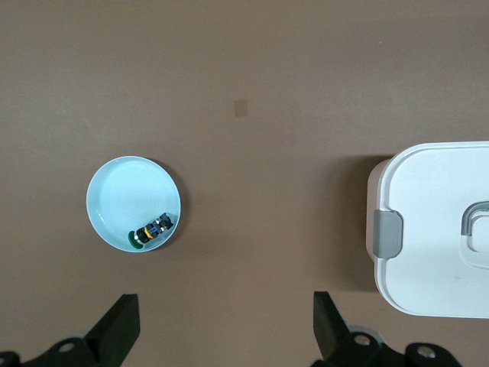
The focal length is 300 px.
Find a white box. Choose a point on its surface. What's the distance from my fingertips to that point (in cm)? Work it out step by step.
Where the fingertips would meet: pixel (228, 298), depth ≈ 16.4 cm
White box: pixel (435, 230), depth ≈ 38.4 cm
Forward = object depth - fingertip depth = 38.4 - 16.4 = 22.0 cm
Right of the fingertips ≈ 25.7 cm
Down from the fingertips ≈ -0.5 cm
Total distance = √(forward² + right² + down²) = √(22.0² + 25.7² + (-0.5)²) = 33.8 cm
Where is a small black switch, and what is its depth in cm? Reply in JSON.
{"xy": [153, 230], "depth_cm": 53.6}
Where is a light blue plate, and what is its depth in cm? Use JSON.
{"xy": [122, 201], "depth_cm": 57.4}
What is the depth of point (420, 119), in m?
0.51
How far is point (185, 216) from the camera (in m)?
0.57
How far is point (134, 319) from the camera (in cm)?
14.5
